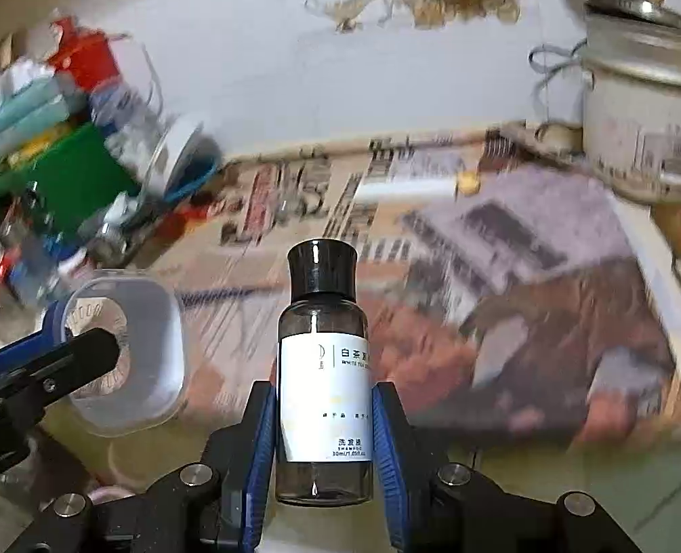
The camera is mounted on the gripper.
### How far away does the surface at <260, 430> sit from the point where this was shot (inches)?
3.7 in, roughly.

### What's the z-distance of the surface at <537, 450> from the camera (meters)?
Maybe 0.327 m.

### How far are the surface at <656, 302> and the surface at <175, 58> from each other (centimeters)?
~93.0 cm

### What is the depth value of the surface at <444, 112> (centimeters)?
It's roughly 72.6 cm from the lens.

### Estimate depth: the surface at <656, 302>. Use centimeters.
36.7 cm from the camera.

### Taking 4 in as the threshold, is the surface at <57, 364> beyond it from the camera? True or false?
true

